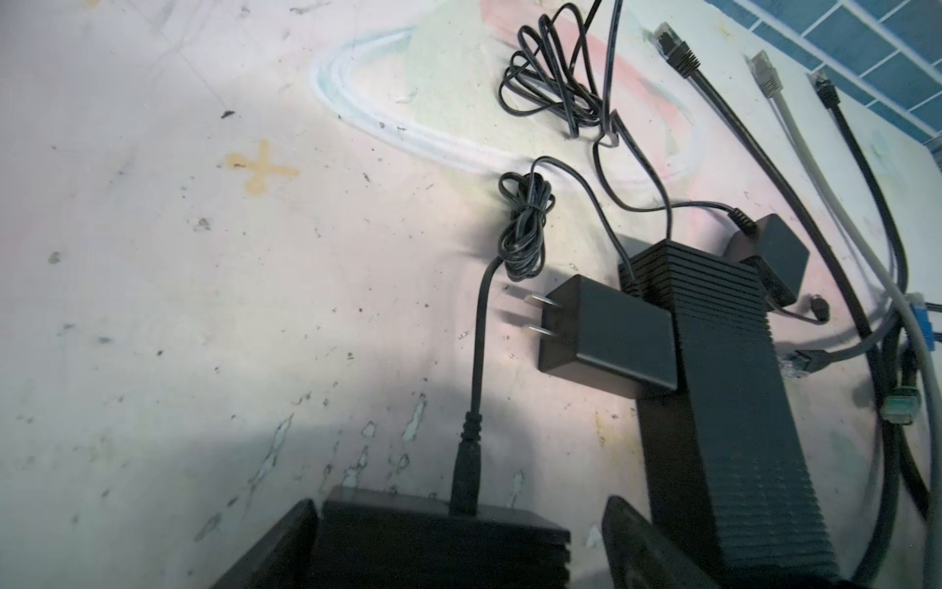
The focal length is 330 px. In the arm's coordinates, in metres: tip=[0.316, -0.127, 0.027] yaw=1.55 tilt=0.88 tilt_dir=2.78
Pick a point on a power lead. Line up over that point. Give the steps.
Power lead: pixel (476, 357)
Where the gripper would land: (432, 504)
Error right in the picture ≈ 0.016 m
Error up in the picture ≈ 0.048 m
Picture right, in the arm's axes = (cos(yaw), sin(yaw)) = (cos(1.55), sin(1.55)) = (0.021, 1.000)
Picture up, in the arm's axes = (-sin(yaw), cos(yaw)) = (-1.000, 0.021)
Move = error right * picture right + error up * picture up = 0.016 * (0.021, 1.000) + 0.048 * (-1.000, 0.021) = (-0.048, 0.017) m
New position = tip + move = (0.316, -0.127) + (-0.048, 0.017) = (0.268, -0.110) m
Length of the move = sqrt((-0.048)^2 + 0.017^2) = 0.051 m
Lined up before moving (within 0.02 m)? 0.051 >= 0.02, so no
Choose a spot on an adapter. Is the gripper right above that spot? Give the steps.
Adapter: pixel (611, 332)
Where the gripper would land: (432, 504)
Error right in the picture ≈ 0.063 m
Error up in the picture ≈ 0.056 m
Picture right, in the arm's axes = (cos(yaw), sin(yaw)) = (cos(1.55), sin(1.55)) = (0.021, 1.000)
Picture up, in the arm's axes = (-sin(yaw), cos(yaw)) = (-1.000, 0.021)
Move = error right * picture right + error up * picture up = 0.063 * (0.021, 1.000) + 0.056 * (-1.000, 0.021) = (-0.055, 0.064) m
New position = tip + move = (0.316, -0.127) + (-0.055, 0.064) = (0.261, -0.063) m
Length of the move = sqrt((-0.055)^2 + 0.064^2) = 0.084 m
Lined up (within 0.02 m)? 0.084 >= 0.02, so no
